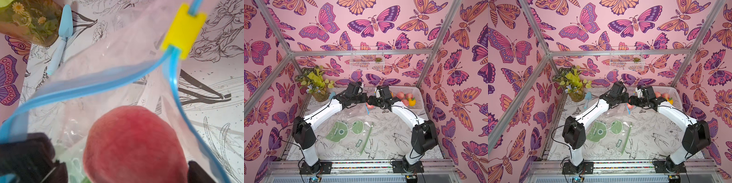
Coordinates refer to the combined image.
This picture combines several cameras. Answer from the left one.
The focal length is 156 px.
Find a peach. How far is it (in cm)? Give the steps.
Location: (134, 162)
Endpoints: (83, 165), (187, 165)
Apparent size = 187 − 83 = 104 px
True size ≈ 6.1 cm
Distance = focal length × true size ÷ apparent size = 156 × 6.1 ÷ 104 = 9.1 cm
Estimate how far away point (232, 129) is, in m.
0.222
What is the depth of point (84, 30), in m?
0.433
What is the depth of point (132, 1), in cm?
35.7
